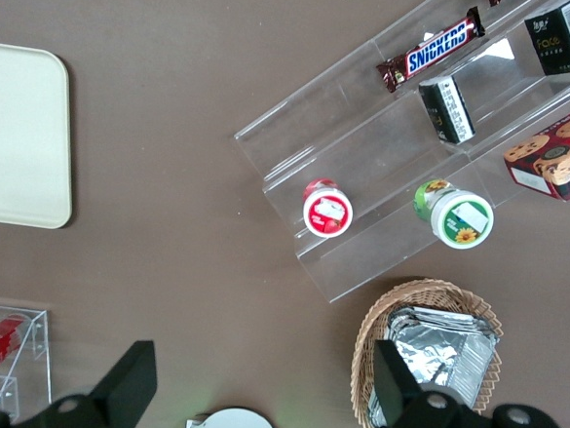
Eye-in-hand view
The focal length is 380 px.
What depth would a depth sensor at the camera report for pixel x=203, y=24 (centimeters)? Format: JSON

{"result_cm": 52.1}

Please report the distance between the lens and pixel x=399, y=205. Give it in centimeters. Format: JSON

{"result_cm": 55.6}

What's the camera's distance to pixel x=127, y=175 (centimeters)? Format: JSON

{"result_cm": 58.1}

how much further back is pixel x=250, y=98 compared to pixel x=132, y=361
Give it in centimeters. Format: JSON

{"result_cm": 42.6}

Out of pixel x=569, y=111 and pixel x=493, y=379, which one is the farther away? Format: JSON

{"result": "pixel x=493, y=379"}

